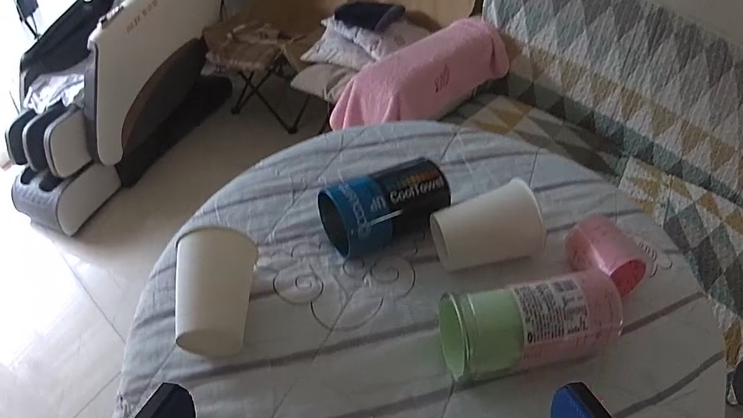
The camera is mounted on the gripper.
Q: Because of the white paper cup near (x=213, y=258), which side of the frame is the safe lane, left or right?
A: right
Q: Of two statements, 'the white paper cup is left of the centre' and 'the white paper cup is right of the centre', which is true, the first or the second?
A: the first
